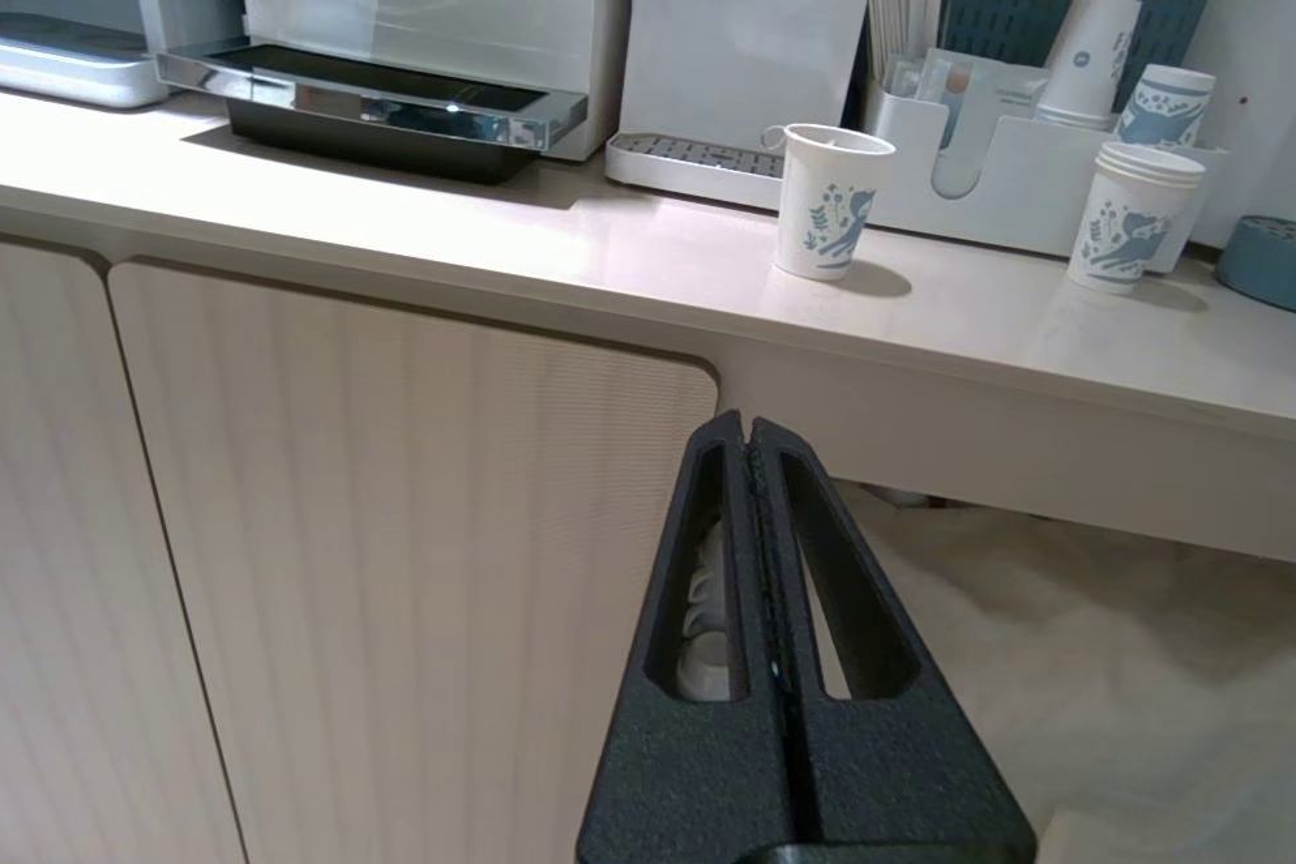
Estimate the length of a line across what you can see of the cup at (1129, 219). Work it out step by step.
Physical span ≈ 6.2 cm
Opposite edges: (1086, 208), (1169, 230)
Span in pixels = √((1169 − 1086)² + (230 − 208)²) = 86 px
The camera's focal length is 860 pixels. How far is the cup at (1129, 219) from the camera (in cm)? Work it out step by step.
Distance from the camera = focal length × physical span ÷ span in pixels = 860 × 6.2 ÷ 86 = 62.0 cm
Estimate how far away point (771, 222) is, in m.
0.696
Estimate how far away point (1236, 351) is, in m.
0.599
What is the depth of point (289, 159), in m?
0.657
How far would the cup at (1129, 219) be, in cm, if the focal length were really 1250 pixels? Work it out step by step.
Distance from the camera = focal length × physical span ÷ span in pixels = 1250 × 6.2 ÷ 86 = 90.1 cm
